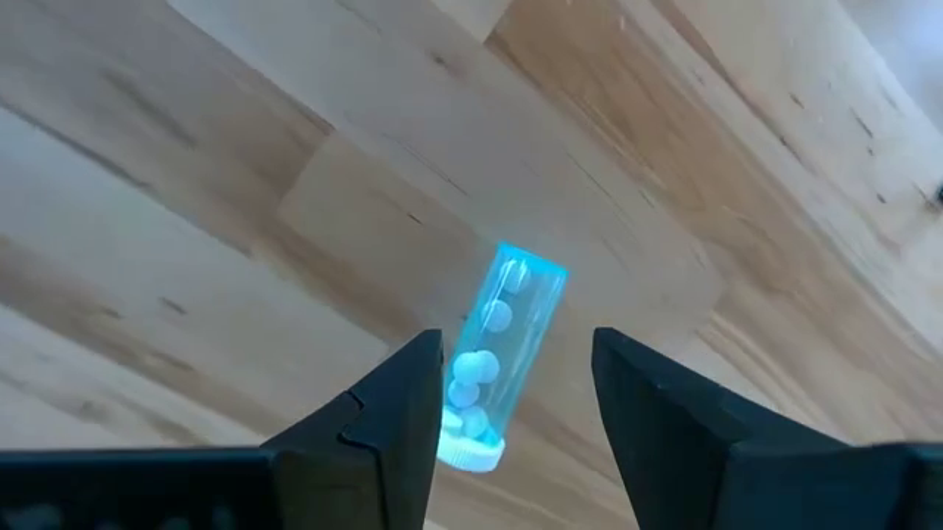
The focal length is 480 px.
Determine whether the gripper is lined up with the light-blue medicine bottle at column 501, row 354 to a tolerance of 4 centimeters. Answer yes or no. Answer: yes
How far must the jaws travel forward to reach the level of the light-blue medicine bottle at column 501, row 354? I need it in centimetres. Answer: 3.1 centimeters
